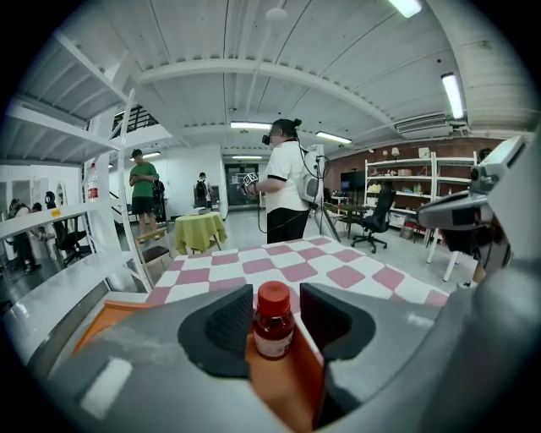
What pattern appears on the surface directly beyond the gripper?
It has a checked pattern of pink and white squares.
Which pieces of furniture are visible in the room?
Shelves, tables and an office chair
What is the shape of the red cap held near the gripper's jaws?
Round
How far away does the person located at (286, 190) sit from the point where this was shot? Tell me briefly.
0.84 meters.
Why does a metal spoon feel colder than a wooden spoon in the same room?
Metal conducts heat away from the hand faster than wood does.
I'd like the distance from the camera to the surface at (173, 244). Tell me briefly.
Estimated at 1.94 meters.
depth of the surface at (356, 188)
Tell me briefly.
3.84 meters from the camera.
